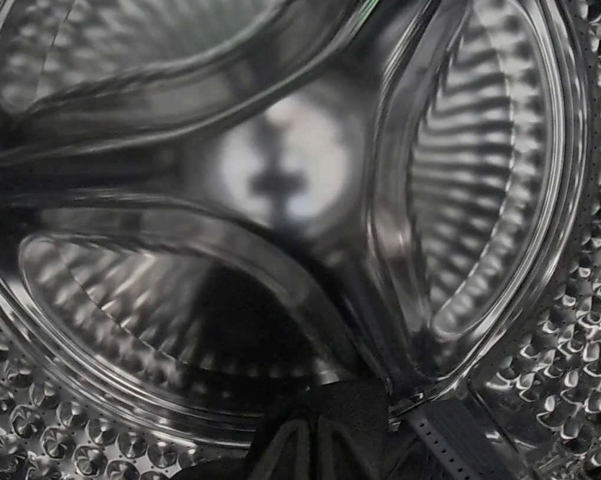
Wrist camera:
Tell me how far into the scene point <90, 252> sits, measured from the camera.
Roughly 19.9 centimeters from the viewpoint.

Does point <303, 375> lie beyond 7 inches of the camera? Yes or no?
yes

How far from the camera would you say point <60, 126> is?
It's about 15.3 centimeters away.

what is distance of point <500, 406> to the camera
Close to 21.3 centimeters.

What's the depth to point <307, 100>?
Point <307, 100> sits about 15.4 centimeters away.

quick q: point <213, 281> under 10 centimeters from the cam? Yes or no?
no

